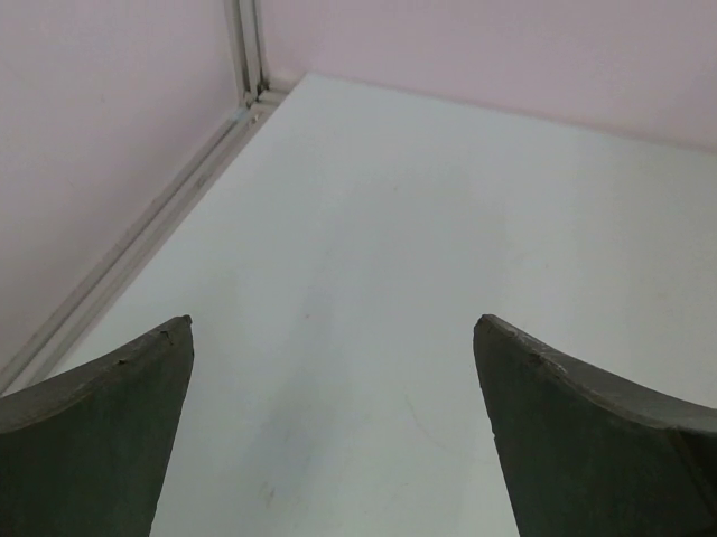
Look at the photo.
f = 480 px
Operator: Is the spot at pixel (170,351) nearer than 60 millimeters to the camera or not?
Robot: No
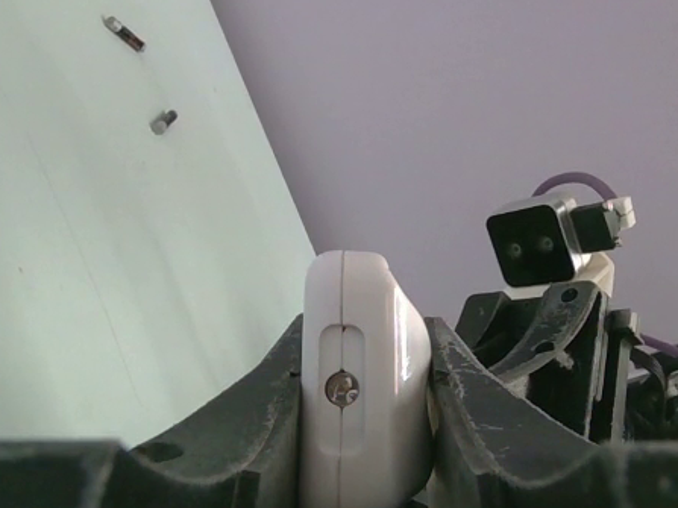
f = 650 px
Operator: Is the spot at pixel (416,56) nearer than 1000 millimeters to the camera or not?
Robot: Yes
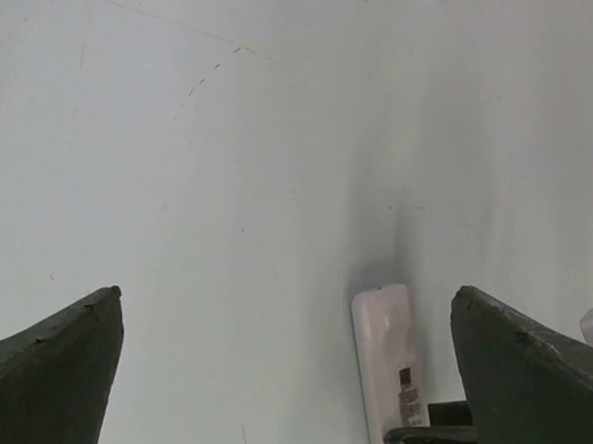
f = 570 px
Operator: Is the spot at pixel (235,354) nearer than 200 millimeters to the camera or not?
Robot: No
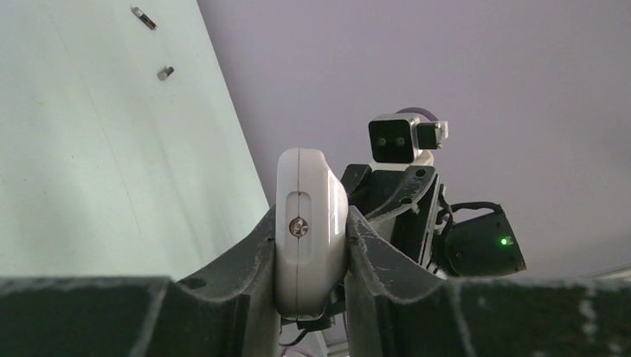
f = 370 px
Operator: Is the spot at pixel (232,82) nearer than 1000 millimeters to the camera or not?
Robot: Yes
